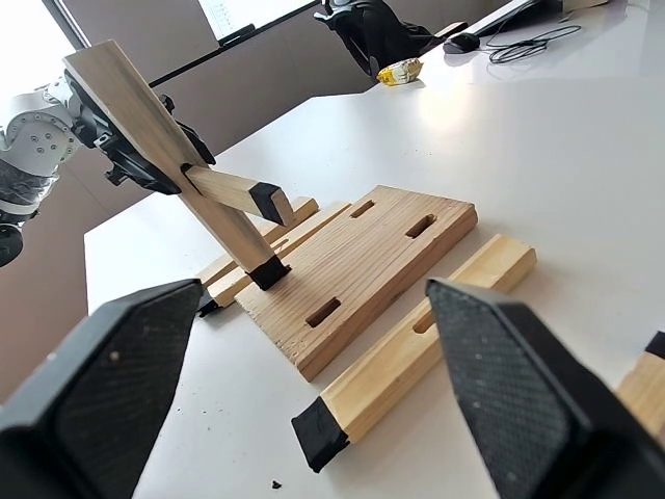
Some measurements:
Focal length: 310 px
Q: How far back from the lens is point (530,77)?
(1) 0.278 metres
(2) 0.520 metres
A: 2
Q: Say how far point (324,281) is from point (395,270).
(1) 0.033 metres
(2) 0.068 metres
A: 2
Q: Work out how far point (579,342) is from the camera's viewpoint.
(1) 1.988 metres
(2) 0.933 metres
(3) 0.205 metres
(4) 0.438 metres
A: 3
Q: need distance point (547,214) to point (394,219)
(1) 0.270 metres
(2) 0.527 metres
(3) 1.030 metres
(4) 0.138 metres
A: 4
